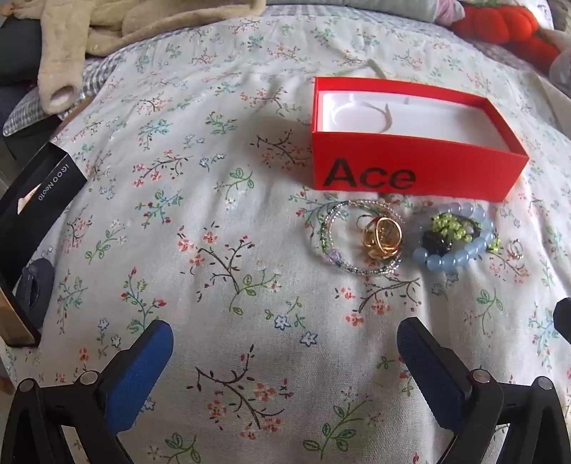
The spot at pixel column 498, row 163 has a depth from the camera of 15 cm.
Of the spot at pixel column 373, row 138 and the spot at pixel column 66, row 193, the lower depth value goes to the spot at pixel column 373, row 138.
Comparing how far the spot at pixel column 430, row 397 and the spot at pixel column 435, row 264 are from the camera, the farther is the spot at pixel column 435, row 264.
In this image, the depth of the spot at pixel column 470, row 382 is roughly 6 cm.
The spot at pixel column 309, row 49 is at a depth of 38 cm.
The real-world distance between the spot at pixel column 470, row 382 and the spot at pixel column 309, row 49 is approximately 50 cm.
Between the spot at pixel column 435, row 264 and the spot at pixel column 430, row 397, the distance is 11 cm.
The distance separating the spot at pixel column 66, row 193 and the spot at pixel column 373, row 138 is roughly 33 cm.
